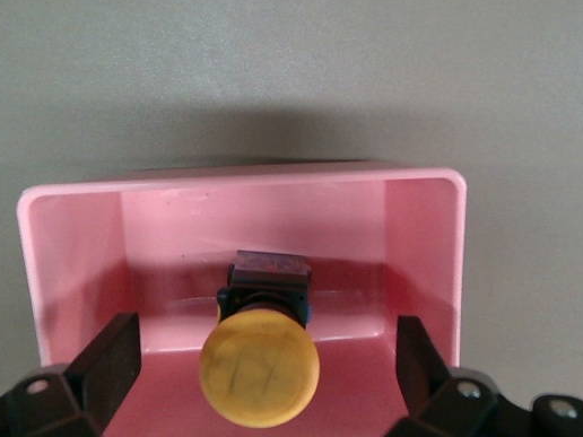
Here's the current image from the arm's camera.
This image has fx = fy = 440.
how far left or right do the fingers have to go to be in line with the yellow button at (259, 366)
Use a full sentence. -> Centering the tool tip on the yellow button at (259, 366) calls for a sideways translation of 3 millimeters left.
